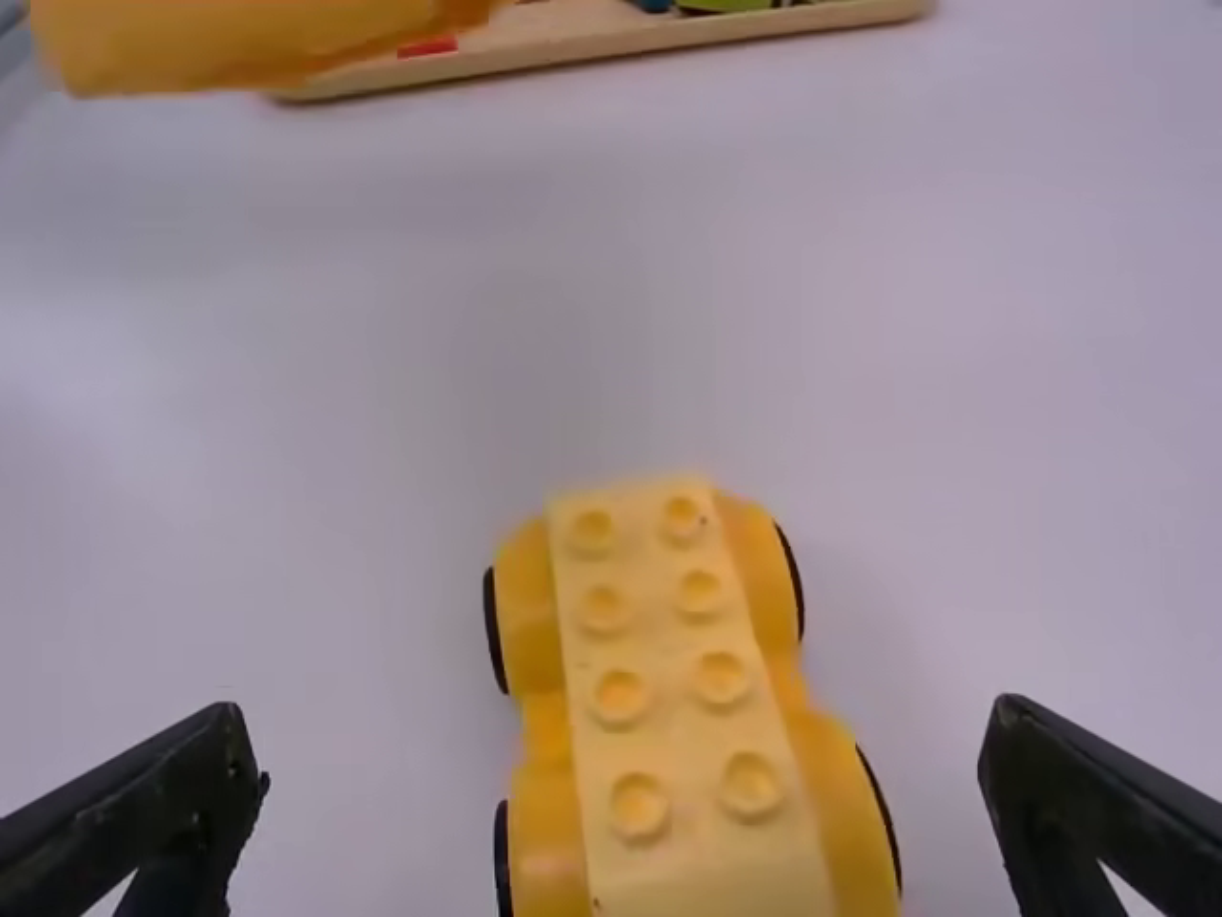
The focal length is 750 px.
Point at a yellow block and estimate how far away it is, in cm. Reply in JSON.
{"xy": [697, 816], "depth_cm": 10.5}
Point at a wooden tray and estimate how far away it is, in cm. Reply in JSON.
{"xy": [527, 37], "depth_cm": 41.6}
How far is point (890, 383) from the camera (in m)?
0.220
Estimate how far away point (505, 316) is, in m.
0.253
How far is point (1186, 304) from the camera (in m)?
0.235
